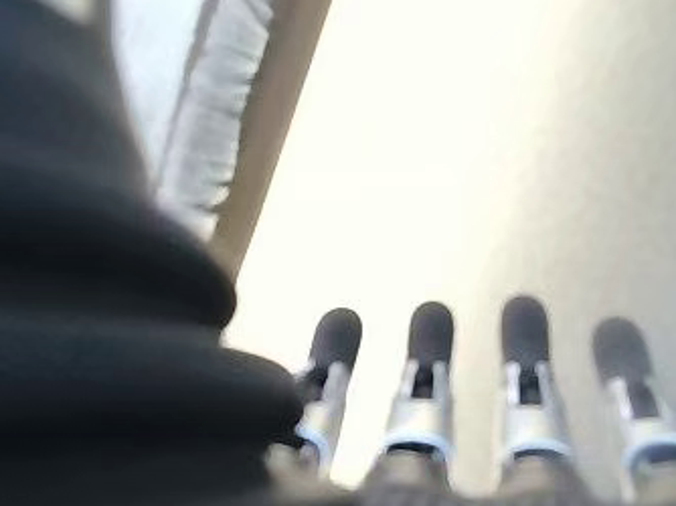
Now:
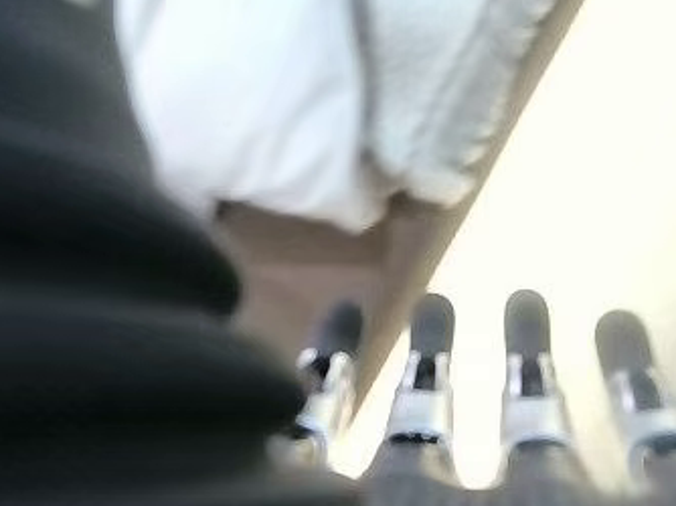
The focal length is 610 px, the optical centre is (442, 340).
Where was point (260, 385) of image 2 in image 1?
on the gripper
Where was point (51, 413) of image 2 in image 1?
on the gripper
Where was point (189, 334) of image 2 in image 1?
on the gripper
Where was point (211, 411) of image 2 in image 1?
on the gripper
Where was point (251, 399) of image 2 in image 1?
on the gripper
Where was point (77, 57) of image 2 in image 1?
on the gripper
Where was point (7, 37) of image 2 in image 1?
on the gripper
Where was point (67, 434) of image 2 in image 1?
on the gripper
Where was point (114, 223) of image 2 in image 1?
on the gripper
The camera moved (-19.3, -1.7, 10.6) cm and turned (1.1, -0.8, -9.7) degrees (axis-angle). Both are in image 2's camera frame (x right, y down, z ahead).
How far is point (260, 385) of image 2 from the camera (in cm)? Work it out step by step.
In image 1: it moves with the camera, so can't triangulate
Depth by eye ≈ 7.0 cm
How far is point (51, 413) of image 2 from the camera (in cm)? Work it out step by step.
In image 1: it moves with the camera, so can't triangulate
Depth by eye ≈ 5.0 cm
